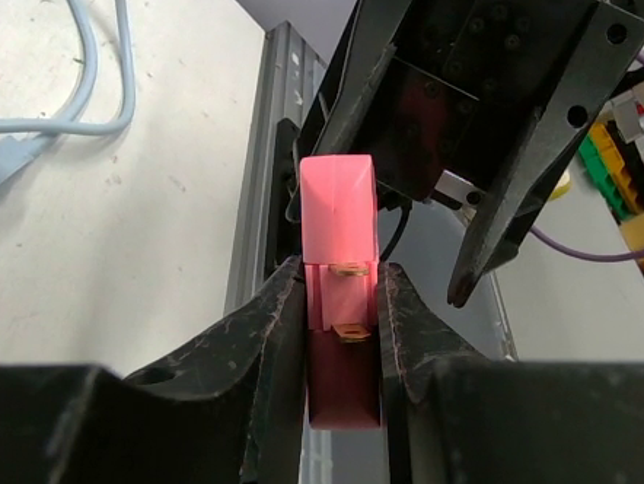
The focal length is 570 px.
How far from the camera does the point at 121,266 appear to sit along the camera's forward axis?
1.115ft

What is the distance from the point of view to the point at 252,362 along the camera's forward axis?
0.083 metres

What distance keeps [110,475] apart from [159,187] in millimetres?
376

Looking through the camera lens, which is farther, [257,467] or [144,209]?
[144,209]

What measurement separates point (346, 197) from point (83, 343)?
221mm

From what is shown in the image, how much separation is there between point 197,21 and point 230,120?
109mm

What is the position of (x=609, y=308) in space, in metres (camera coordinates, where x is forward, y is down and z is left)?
(2.110, 0.254, -1.096)

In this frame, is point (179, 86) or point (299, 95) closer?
point (179, 86)

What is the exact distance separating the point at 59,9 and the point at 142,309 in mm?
213

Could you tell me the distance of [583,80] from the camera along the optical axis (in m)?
0.189

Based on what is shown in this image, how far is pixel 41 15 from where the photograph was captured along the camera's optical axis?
0.371m

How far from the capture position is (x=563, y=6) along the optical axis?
0.198 metres

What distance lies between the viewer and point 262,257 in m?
0.450

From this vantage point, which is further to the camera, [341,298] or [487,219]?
[487,219]

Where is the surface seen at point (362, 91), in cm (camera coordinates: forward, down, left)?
(18.6, -5.0, -1.3)

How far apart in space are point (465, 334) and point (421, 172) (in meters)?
0.563

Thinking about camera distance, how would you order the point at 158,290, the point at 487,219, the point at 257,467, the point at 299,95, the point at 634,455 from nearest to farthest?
the point at 634,455 < the point at 257,467 < the point at 487,219 < the point at 158,290 < the point at 299,95

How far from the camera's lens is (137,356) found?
322 millimetres

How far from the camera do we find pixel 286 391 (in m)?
0.070

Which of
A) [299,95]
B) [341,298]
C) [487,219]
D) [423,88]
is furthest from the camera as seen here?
[299,95]

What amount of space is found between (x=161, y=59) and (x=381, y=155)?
29.4 centimetres

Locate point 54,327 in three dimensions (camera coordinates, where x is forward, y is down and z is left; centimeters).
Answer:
(29.0, 4.1, 12.9)

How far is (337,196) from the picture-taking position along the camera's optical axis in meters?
0.126
